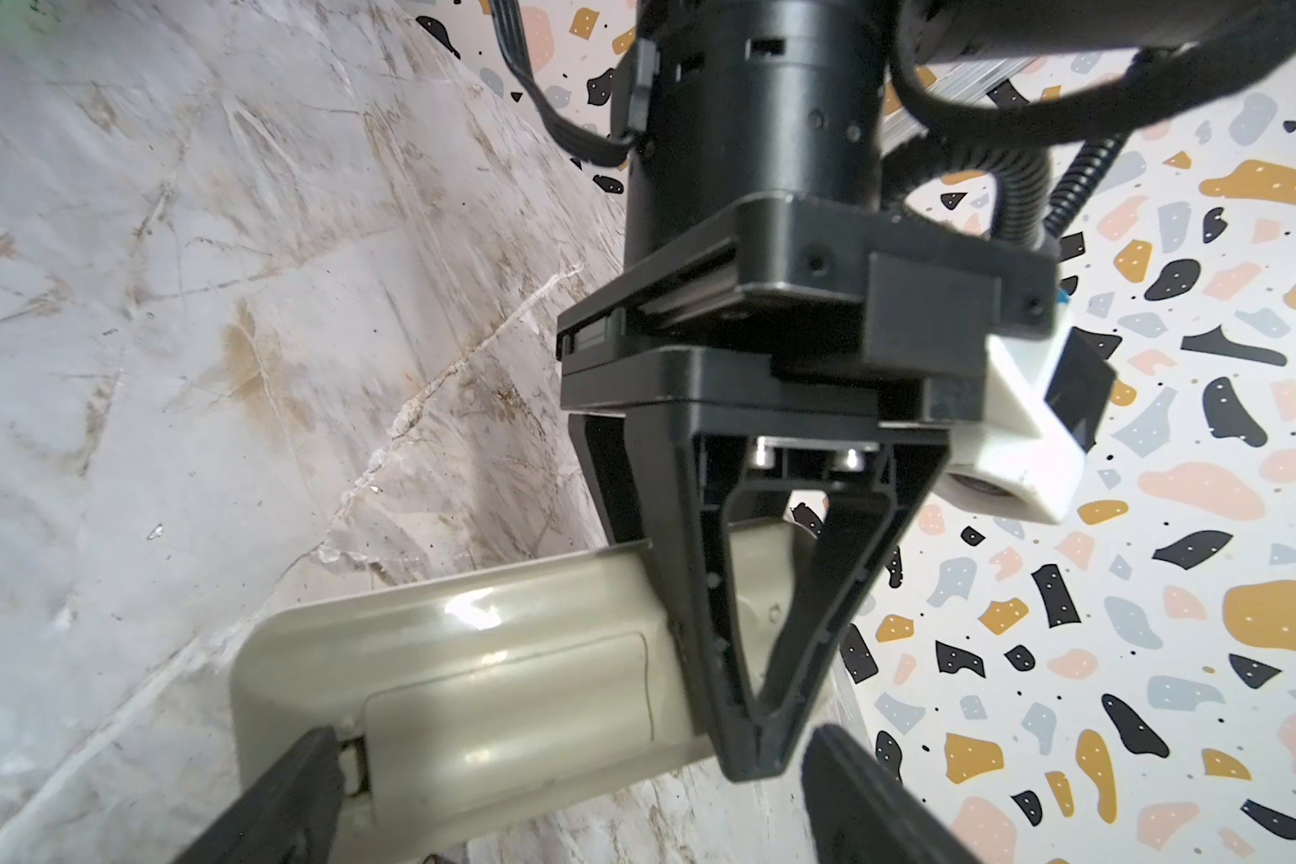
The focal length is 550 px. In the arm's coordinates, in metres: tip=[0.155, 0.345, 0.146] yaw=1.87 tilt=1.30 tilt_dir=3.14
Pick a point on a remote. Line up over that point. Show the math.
Remote: at (452, 611)
Spot straight below the gripper: (503, 772)
Error right in the image ~ -0.018 m
Error up in the image ~ 0.023 m
Image right, in the arm's axes = (cos(yaw), sin(yaw)) = (cos(1.87), sin(1.87)) = (-0.295, 0.956)
Image up, in the arm's axes = (-sin(yaw), cos(yaw)) = (-0.956, -0.295)
Move = error right * image right + error up * image up = -0.018 * (-0.295, 0.956) + 0.023 * (-0.956, -0.295) = (-0.017, -0.024) m
Goal = tip + move = (0.155, 0.345) + (-0.017, -0.024) = (0.138, 0.321) m
Length of the move = sqrt((-0.017)**2 + (-0.024)**2) = 0.029 m
Lined up already (within 0.02 m)? 0.029 >= 0.02, so no
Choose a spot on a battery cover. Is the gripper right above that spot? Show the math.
Battery cover: at (509, 714)
Spot straight below the gripper: (503, 772)
Error right in the image ~ -0.003 m
Error up in the image ~ 0.008 m
Image right, in the arm's axes = (cos(yaw), sin(yaw)) = (cos(1.87), sin(1.87)) = (-0.295, 0.956)
Image up, in the arm's axes = (-sin(yaw), cos(yaw)) = (-0.956, -0.295)
Move = error right * image right + error up * image up = -0.003 * (-0.295, 0.956) + 0.008 * (-0.956, -0.295) = (-0.007, -0.005) m
Goal = tip + move = (0.155, 0.345) + (-0.007, -0.005) = (0.148, 0.340) m
Length of the move = sqrt((-0.007)**2 + (-0.005)**2) = 0.009 m
Lined up (within 0.02 m)? 0.009 < 0.02, so yes
